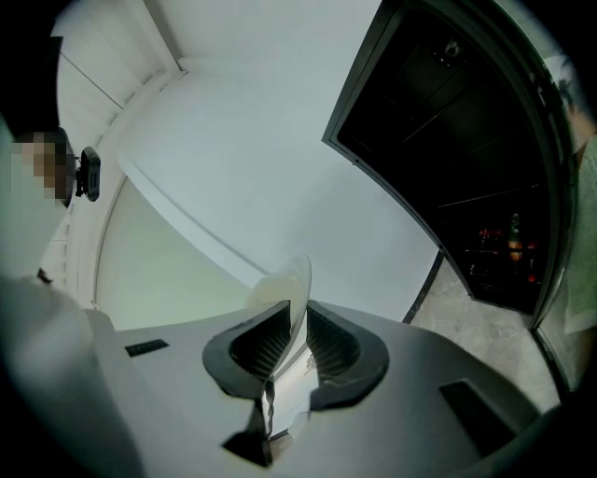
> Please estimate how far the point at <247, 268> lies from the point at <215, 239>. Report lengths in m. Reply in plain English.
The estimated distance from the point at <215, 239> to the point at <247, 268> is 0.21 metres.
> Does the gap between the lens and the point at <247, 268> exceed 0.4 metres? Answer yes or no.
yes
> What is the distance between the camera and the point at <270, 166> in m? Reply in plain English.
The estimated depth of the point at <270, 166> from the camera is 0.63 metres.
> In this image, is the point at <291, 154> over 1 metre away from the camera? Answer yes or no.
no
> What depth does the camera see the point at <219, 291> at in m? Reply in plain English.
The distance from the camera to the point at <219, 291> is 0.61 metres.
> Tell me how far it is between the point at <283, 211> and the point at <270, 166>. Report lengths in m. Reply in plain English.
As the crow flies, the point at <283, 211> to the point at <270, 166> is 0.23 metres.
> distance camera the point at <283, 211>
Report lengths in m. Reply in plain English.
Along the camera's viewing axis, the point at <283, 211> is 0.64 metres out.
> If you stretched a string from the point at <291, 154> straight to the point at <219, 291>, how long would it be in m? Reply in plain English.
The actual distance between the point at <291, 154> and the point at <219, 291> is close to 0.76 metres.
